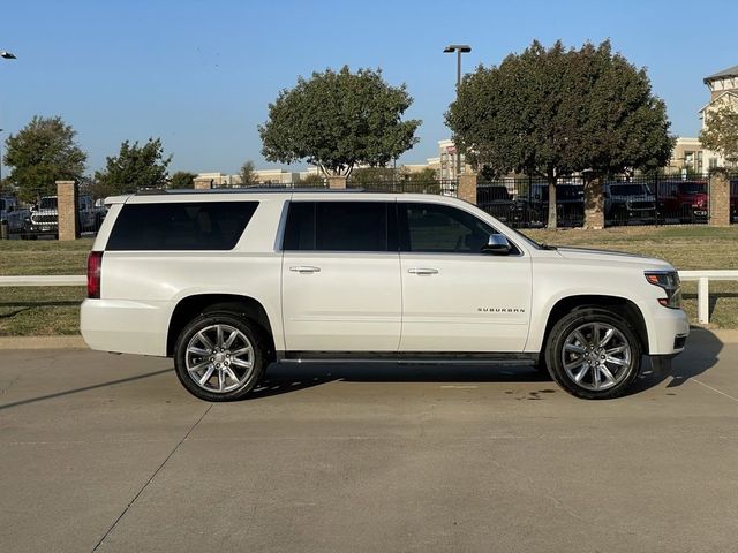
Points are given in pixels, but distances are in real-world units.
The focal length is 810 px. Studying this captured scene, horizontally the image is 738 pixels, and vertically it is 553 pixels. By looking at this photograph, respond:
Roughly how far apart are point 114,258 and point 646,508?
4.94 meters

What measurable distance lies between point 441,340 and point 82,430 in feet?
10.2

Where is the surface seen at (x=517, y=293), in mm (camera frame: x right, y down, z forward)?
(1321, 149, 7203)

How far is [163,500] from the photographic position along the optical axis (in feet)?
16.1

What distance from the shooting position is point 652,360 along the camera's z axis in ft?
24.3

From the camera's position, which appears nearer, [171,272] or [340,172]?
[171,272]

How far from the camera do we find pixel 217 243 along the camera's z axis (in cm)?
743

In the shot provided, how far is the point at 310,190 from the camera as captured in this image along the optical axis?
25.2 feet

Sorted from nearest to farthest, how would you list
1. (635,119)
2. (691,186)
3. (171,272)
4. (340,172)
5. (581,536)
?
(581,536) < (171,272) < (635,119) < (691,186) < (340,172)

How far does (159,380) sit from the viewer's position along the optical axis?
8.39 m

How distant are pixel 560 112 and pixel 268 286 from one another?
79.3 ft

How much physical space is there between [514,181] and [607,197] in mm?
4334

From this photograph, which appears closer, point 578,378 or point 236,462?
point 236,462

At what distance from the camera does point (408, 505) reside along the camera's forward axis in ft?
15.8

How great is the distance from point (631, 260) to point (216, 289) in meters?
3.80

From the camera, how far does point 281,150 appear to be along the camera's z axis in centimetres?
4625

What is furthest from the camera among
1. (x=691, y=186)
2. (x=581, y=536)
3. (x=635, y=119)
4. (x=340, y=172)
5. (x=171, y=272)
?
(x=340, y=172)

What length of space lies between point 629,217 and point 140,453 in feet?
107

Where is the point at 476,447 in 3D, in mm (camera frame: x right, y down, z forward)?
(799, 1269, 5988)

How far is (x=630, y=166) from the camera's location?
31281mm

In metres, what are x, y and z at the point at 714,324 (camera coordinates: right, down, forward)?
(4.76, 0.66, 11.13)

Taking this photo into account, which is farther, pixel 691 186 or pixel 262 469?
pixel 691 186

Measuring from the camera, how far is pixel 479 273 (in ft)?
23.6
